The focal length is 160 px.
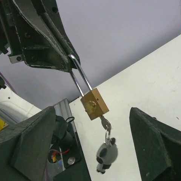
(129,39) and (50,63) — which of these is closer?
(50,63)

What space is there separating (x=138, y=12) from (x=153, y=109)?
46.8 cm

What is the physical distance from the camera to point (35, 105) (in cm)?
87.4

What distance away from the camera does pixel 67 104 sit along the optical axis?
2.811 ft

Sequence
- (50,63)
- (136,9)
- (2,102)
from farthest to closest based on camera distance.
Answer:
(136,9) → (2,102) → (50,63)

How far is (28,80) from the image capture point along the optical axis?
2.583 ft

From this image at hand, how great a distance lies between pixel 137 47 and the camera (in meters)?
0.86

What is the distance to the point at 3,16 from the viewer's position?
0.654ft

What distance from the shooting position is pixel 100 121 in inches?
26.79

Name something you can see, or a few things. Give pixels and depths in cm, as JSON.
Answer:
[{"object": "grey panda charm", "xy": [106, 153], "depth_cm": 18.2}, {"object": "lock", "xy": [95, 104], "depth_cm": 16.0}, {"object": "key", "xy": [105, 123], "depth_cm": 16.9}]

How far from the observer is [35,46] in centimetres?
20.4

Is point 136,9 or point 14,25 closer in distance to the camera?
point 14,25

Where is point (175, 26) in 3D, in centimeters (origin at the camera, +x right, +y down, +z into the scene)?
(45.6, -34.2, 85.6)

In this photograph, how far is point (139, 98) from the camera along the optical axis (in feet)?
2.18

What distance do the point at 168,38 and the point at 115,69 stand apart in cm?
33.9

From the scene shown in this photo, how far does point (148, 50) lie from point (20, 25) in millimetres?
810

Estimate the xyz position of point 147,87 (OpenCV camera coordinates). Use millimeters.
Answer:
(243, -12, 688)

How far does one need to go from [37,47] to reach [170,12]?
834 millimetres
